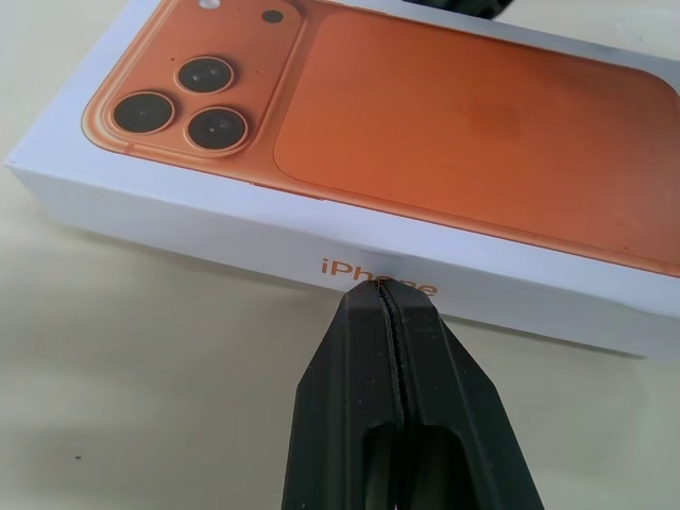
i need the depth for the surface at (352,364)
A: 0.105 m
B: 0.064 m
B
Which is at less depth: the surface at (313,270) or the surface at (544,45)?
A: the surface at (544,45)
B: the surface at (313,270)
B
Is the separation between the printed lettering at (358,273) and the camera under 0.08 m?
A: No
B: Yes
A
